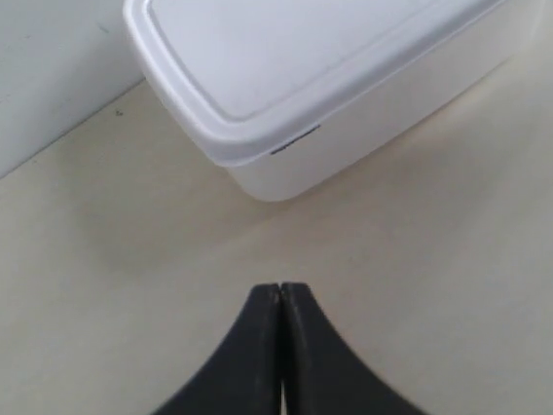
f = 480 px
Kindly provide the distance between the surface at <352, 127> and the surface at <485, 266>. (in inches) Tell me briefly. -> From the surface at <352, 127> to the surface at <485, 266> it is 3.2in.
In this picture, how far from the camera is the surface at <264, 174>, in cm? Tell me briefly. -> In camera coordinates, the surface at <264, 174> has a depth of 19.6cm.
